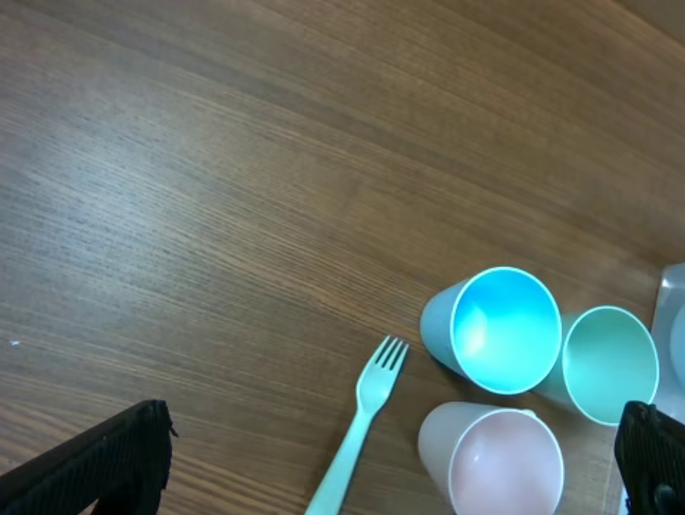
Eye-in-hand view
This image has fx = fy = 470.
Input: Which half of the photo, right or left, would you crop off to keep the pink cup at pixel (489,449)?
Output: left
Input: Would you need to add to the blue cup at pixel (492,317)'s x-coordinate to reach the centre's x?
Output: no
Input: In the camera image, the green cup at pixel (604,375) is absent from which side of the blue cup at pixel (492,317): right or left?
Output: left
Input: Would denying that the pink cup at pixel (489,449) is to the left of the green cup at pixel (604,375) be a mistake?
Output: yes
